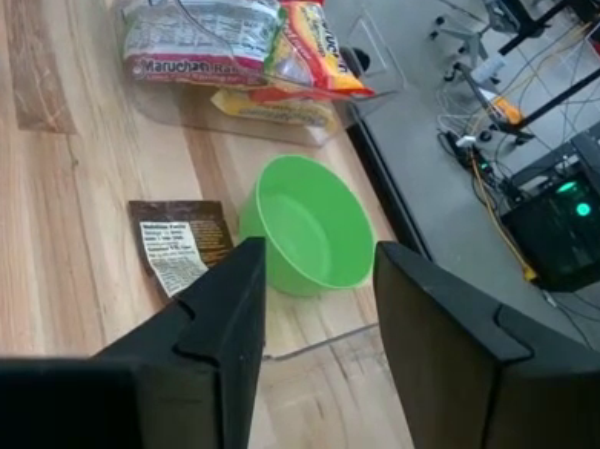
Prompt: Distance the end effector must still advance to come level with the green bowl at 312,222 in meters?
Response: Looks like 0.314 m.

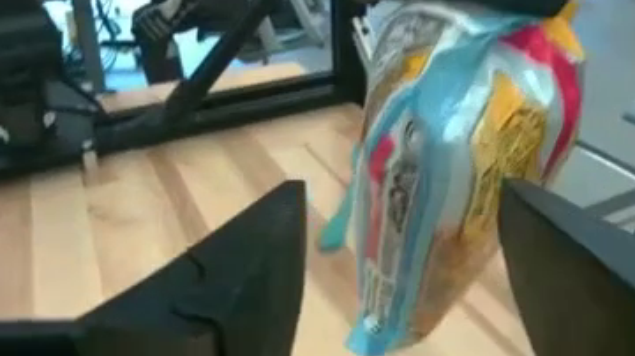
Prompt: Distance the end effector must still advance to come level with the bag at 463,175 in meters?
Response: Looks like 0.034 m.

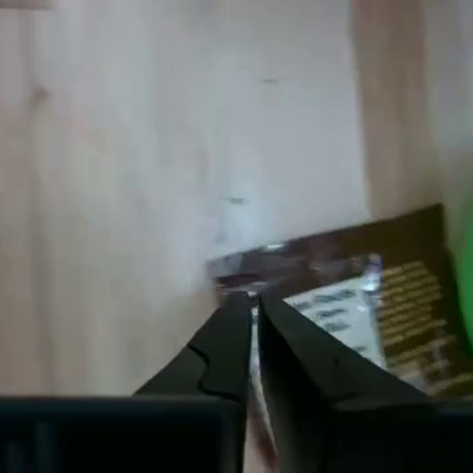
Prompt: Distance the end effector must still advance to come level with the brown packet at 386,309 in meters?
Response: Looks like 0.022 m.

